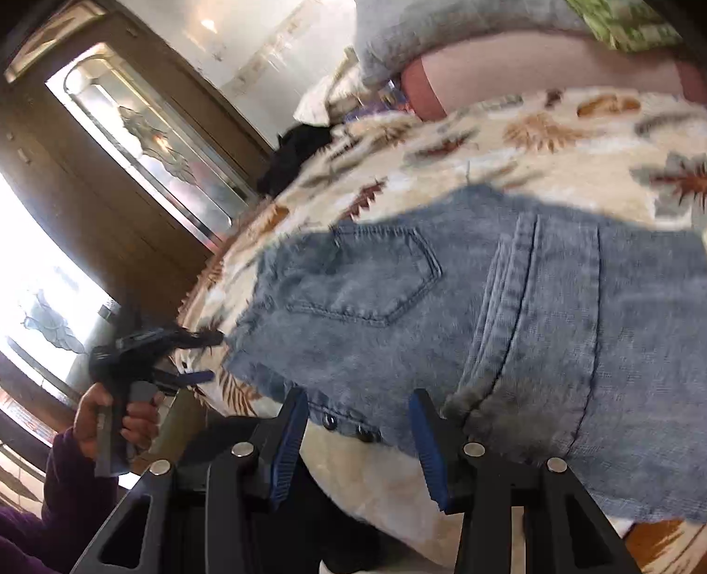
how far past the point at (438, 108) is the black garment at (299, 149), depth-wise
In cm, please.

About 25.4 centimeters.

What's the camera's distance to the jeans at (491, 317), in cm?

About 16.7 centimeters.

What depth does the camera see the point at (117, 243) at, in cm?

About 85.8 centimeters.

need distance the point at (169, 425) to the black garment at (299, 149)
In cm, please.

About 127.7 centimeters.

